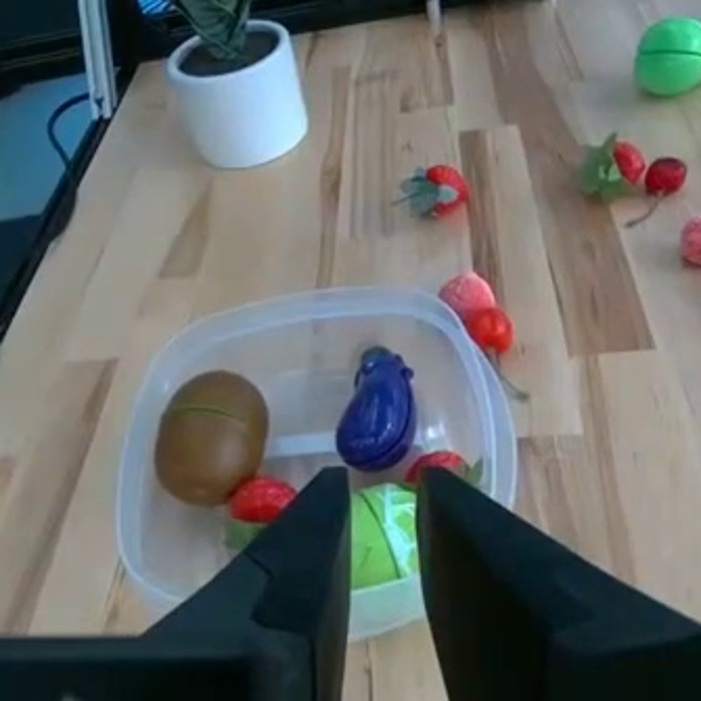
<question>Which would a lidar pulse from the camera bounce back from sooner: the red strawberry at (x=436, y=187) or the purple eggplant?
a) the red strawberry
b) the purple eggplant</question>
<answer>b) the purple eggplant</answer>
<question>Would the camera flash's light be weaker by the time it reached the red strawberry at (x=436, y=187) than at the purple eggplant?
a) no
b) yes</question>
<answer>b) yes</answer>
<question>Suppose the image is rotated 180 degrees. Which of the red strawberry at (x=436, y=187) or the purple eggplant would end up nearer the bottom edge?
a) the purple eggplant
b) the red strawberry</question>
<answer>b) the red strawberry</answer>
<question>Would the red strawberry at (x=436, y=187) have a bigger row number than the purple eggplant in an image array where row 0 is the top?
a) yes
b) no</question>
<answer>b) no</answer>
